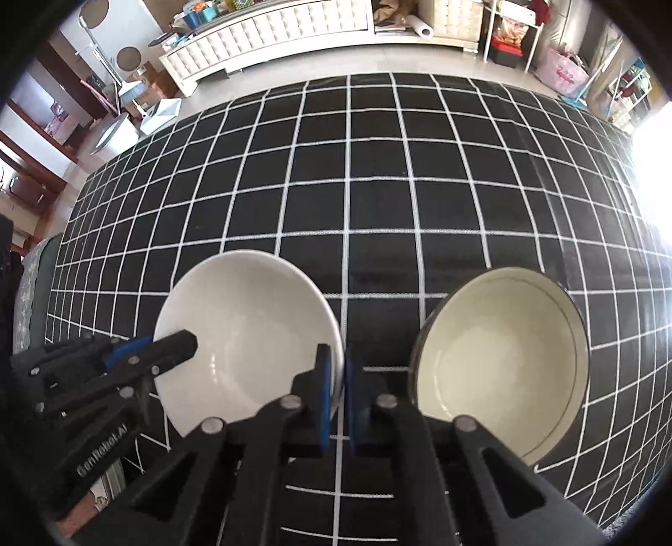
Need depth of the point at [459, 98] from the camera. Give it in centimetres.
I'd say 19.8cm.
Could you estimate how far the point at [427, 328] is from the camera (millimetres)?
Its depth is about 101mm.
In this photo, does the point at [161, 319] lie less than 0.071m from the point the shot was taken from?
No
